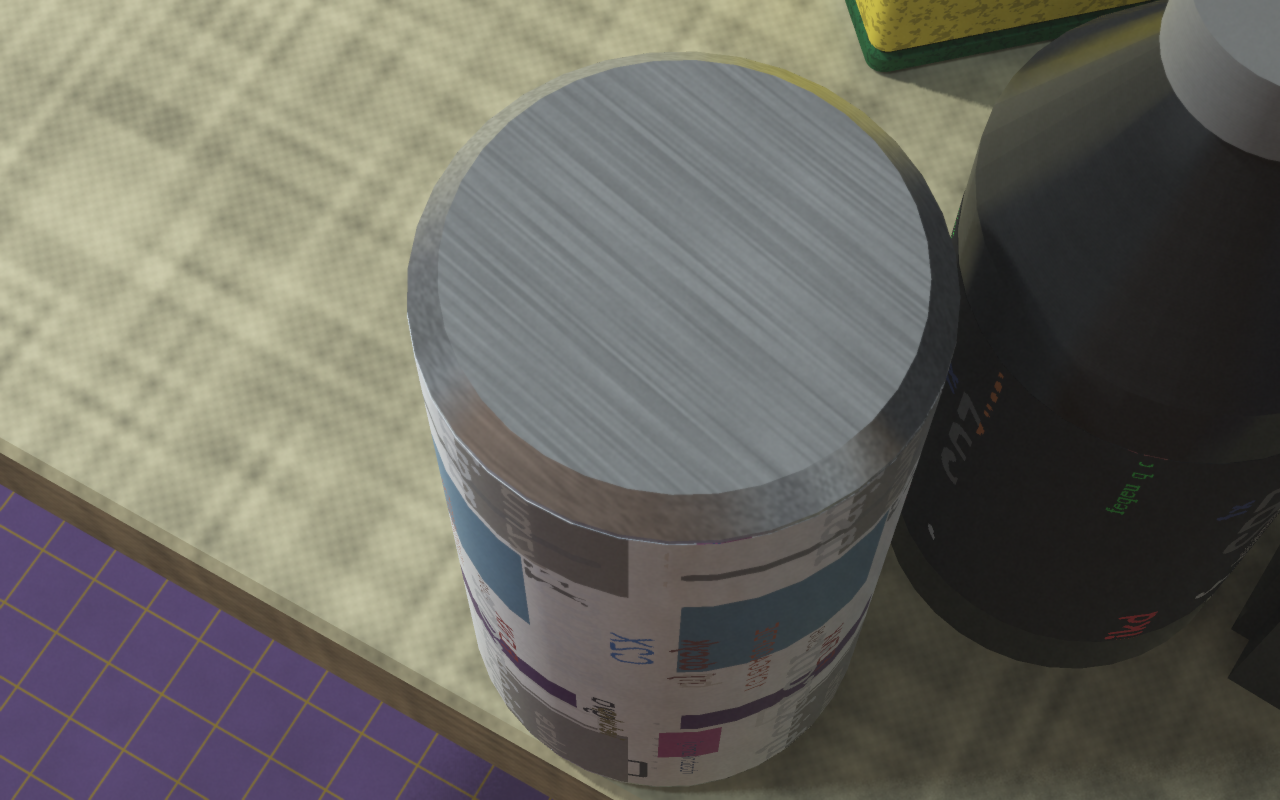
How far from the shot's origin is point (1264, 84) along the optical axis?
0.213 m

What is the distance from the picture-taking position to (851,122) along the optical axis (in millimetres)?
243

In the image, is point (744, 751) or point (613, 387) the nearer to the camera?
point (613, 387)

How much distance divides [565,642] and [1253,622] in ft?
0.434

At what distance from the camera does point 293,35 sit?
394 millimetres

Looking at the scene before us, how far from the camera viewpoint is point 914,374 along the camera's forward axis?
0.230m

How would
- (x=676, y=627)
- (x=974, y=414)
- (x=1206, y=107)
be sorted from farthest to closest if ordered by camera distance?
(x=974, y=414) → (x=676, y=627) → (x=1206, y=107)

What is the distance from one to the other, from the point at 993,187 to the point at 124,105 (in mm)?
198

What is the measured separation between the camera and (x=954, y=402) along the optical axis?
11.35 inches

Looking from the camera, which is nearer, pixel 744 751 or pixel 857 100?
pixel 744 751

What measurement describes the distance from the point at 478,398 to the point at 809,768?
0.131 metres

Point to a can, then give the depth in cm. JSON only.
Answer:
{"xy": [677, 399], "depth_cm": 22.7}

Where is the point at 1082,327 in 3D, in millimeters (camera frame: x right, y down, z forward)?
(55, -9, 247)

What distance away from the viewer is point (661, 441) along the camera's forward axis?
0.739 ft

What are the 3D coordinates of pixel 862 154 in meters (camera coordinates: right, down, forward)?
(0.027, -0.030, 0.241)

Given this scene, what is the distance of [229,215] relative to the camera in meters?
0.377

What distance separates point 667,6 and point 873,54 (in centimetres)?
4.3

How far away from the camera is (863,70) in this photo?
0.392 metres
